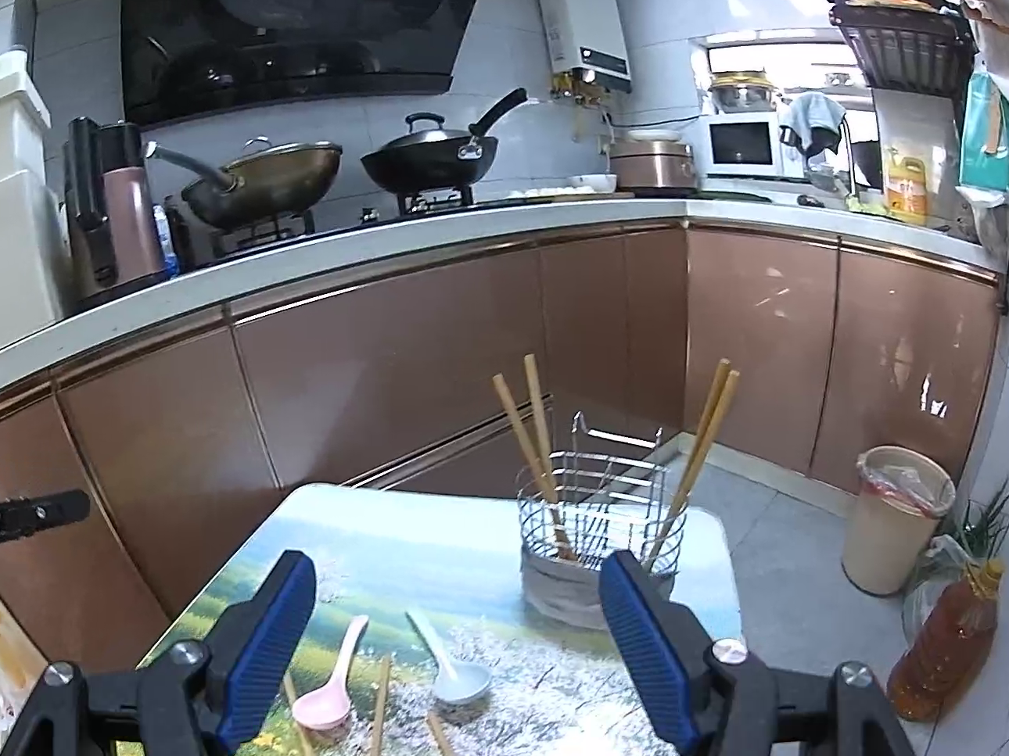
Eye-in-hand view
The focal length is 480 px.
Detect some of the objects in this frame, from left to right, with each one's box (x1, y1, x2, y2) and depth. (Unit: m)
black wok: [145, 142, 343, 229]; 0.704 m
pink spoon: [292, 615, 368, 732]; 0.342 m
black wok: [362, 88, 527, 196]; 0.884 m
wooden chopstick: [644, 370, 740, 569]; 0.331 m
white microwave: [697, 112, 806, 181]; 1.267 m

